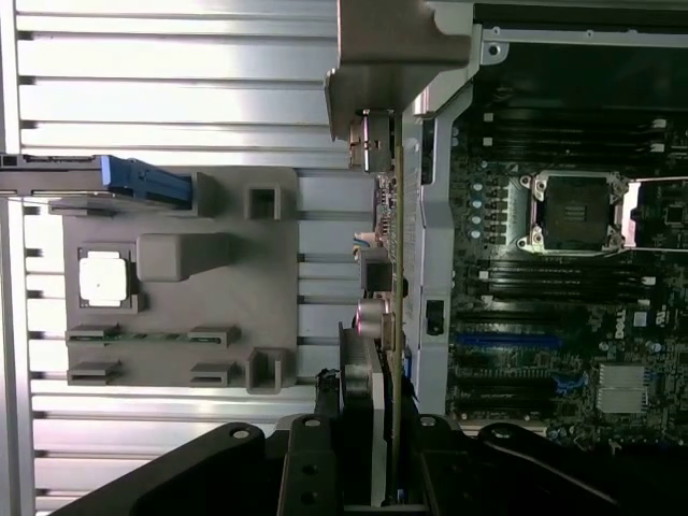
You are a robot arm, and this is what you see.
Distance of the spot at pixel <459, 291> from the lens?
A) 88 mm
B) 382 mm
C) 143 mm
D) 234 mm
B
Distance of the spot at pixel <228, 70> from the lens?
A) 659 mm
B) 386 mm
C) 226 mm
B
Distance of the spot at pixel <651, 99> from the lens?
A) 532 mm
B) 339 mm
B
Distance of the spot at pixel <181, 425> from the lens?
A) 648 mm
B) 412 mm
B
